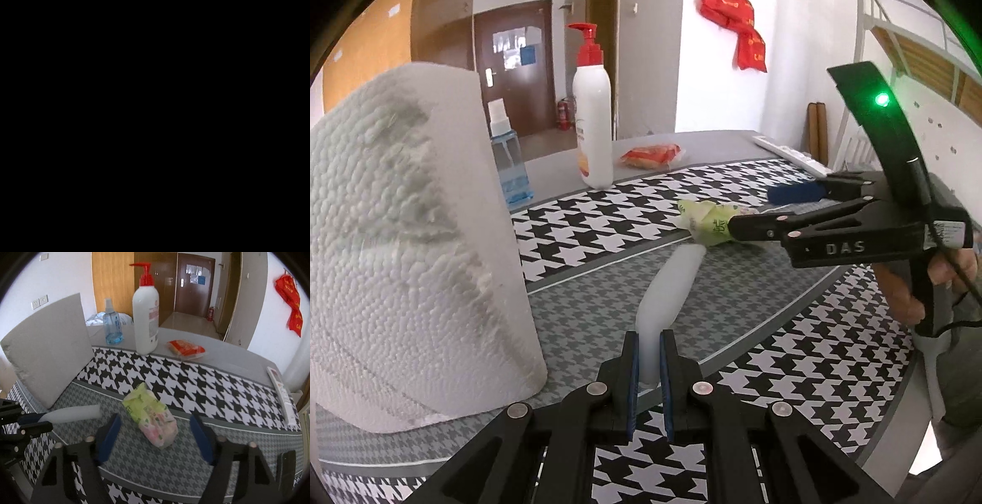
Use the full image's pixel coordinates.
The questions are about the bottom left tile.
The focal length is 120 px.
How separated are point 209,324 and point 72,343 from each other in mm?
3297

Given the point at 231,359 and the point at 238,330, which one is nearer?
the point at 231,359

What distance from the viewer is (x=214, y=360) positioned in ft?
0.825

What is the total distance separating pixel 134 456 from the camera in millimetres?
123

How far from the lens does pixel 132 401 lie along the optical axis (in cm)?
13.7

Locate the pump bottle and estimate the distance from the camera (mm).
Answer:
(146, 317), 195 mm

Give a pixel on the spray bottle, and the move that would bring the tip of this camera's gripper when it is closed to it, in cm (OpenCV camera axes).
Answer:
(112,323), offset (-10.8, -18.7, 12.7)

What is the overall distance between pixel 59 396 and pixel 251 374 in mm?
435

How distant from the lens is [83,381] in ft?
0.673

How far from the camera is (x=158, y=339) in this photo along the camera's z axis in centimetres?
30.9

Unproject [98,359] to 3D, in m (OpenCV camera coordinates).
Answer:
(-0.133, -0.058, 0.253)

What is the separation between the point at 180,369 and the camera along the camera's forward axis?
22.8 cm

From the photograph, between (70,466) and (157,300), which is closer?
(70,466)

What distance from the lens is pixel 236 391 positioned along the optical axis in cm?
19.2

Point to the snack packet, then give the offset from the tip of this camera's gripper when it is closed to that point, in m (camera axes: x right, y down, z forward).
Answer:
[186,348], offset (0.065, -0.113, 0.112)

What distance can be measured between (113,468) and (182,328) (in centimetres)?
257.0

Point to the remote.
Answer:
(281,395)

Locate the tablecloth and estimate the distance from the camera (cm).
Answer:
[194,383], 20.3 cm

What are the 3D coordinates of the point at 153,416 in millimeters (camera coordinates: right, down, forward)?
(-2, 37, 132)

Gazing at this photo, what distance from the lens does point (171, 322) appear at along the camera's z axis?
2.472 meters

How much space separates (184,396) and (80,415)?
0.153 meters

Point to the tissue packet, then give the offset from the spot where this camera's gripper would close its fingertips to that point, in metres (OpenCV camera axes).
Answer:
(151, 417), offset (-0.005, 0.001, 0.002)

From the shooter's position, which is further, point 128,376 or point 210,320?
point 210,320
